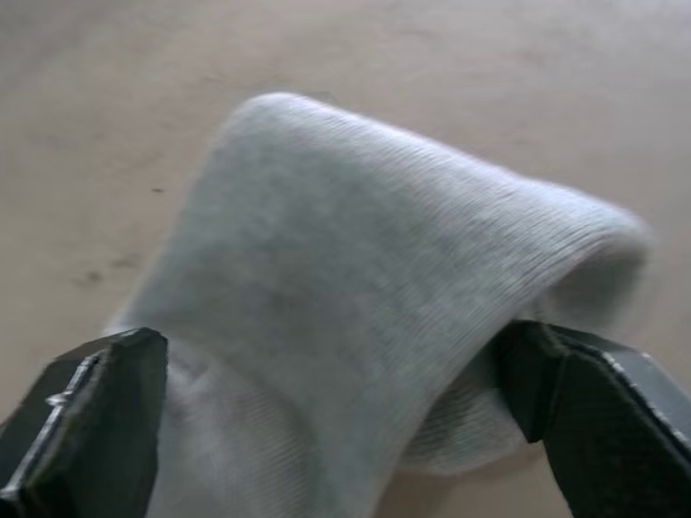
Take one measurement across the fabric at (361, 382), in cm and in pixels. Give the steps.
Physical size ≈ 8.2 cm
Edge pixels: (156, 263), (494, 459)
Size in the image = √((494 - 156)² + (459 - 263)²) = 391 px
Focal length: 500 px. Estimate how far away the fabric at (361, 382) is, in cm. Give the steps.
Distance from the camera = focal length · physical size / size in the image = 500 · 8.2 / 391 = 10.5 cm
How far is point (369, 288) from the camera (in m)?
0.091
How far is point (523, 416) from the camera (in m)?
0.085
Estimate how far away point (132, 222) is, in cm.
14.1
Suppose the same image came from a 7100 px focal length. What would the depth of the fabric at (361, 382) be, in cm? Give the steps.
Distance from the camera = focal length · physical size / size in the image = 7100 · 8.2 / 391 = 148.9 cm
